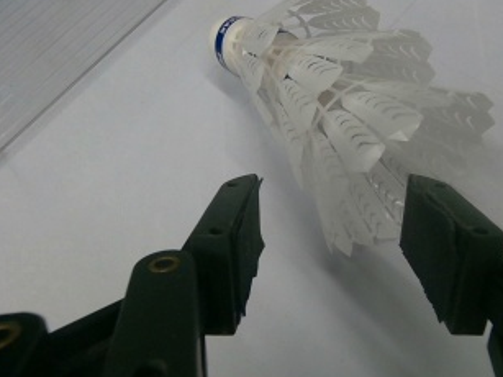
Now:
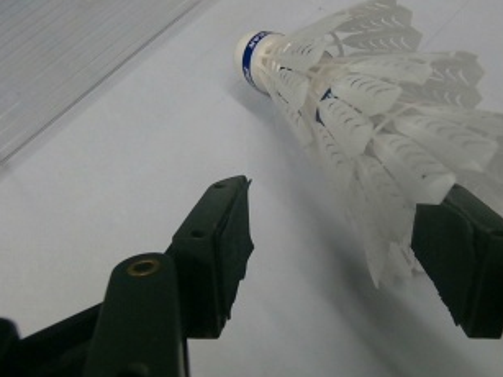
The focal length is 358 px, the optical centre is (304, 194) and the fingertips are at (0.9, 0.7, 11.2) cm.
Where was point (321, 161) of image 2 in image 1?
[283, 139]
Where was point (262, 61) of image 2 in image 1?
[233, 46]
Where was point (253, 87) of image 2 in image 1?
[228, 71]
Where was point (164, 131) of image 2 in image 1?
[148, 117]
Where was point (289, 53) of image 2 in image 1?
[253, 37]
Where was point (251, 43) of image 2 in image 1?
[222, 28]
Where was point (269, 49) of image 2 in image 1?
[238, 34]
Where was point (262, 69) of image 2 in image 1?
[233, 54]
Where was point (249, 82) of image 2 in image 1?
[224, 67]
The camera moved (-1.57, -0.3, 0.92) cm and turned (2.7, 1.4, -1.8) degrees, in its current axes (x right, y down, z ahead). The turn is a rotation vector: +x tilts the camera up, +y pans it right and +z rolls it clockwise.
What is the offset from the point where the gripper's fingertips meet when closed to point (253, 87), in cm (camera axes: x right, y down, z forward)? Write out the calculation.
In image 1: (228, 71)
Lens distortion: small
Corrected for the turn = (228, 71) rotated by (-2.7, -1.4, 1.8) degrees = (224, 87)
Disparity in x = 224 - 253 = -29 px
Pixels from centre = 224 - 304 = -80 px
Depth = (focal length * move right - pixels from centre * move ahead) / disparity = (358 * (-1.57) - (-80) * 0.92) / (-29) = (-562.06 - (-73.6)) / (-29) = -488.46 / (-29) = 16.8 cm
Right of the camera = (x - centre x) * depth / focal length = (253 - 304) * 16.8 / 358 = -2.4 cm
Down from the camera = (y - centre y) * depth / focal length = (87 - 194) * 16.8 / 358 = -5.0 cm
Offset = (right, down, depth) - fingertips = (-2.4, -5.0, 16.8) - (0.9, 0.7, 11.2) = (-3.3, -5.7, 5.6) cm
Between the fingers? no
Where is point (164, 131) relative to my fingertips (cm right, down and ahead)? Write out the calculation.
In image 1: (148, 117)
Lens distortion: small
Corrected for the turn = (148, 117) rotated by (-2.7, -1.4, 1.8) degrees = (141, 129)
Disparity in x = 141 - 164 = -23 px
Pixels from centre = 141 - 304 = -163 px
Depth = (focal length * move right - pixels from centre * move ahead) / disparity = (358 * (-1.57) - (-163) * 0.92) / (-23) = (-562.06 - (-149.96)) / (-23) = -412.1 / (-23) = 17.9 cm
Right of the camera = (x - centre x) * depth / focal length = (164 - 304) * 17.9 / 358 = -7.0 cm
Down from the camera = (y - centre y) * depth / focal length = (131 - 194) * 17.9 / 358 = -3.1 cm
Offset = (right, down, depth) - fingertips = (-7.0, -3.1, 17.9) - (0.9, 0.7, 11.2) = (-7.9, -3.8, 6.7) cm
Between the fingers? no
